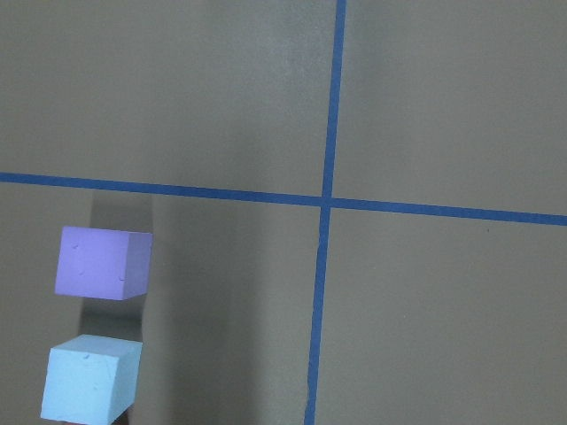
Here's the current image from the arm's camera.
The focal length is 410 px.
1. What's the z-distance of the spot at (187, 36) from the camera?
437 mm
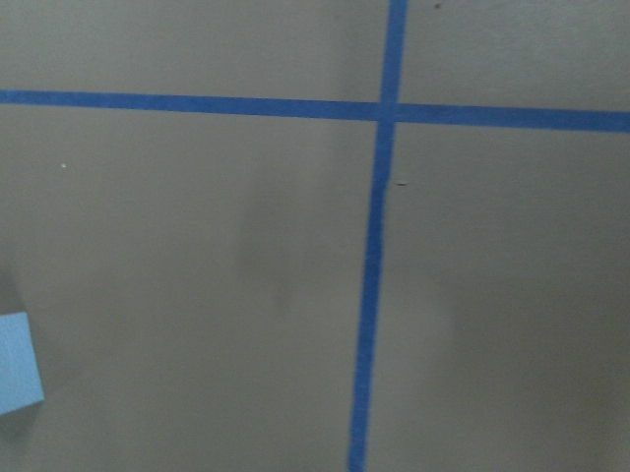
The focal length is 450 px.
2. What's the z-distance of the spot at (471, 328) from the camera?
235 mm
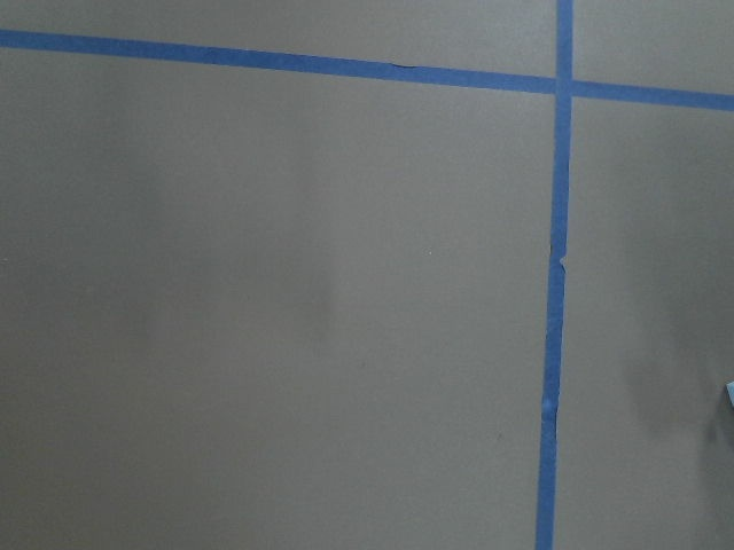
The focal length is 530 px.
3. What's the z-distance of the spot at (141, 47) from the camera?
295 mm
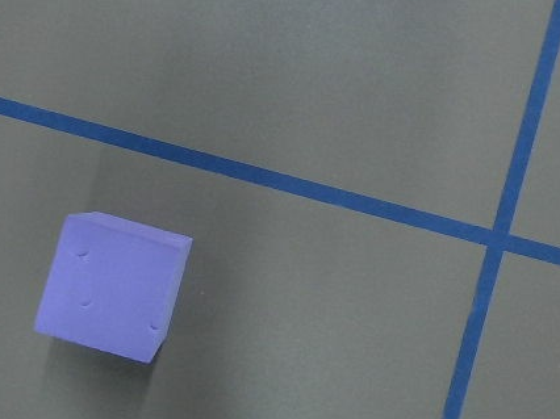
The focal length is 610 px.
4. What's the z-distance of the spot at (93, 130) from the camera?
359 mm
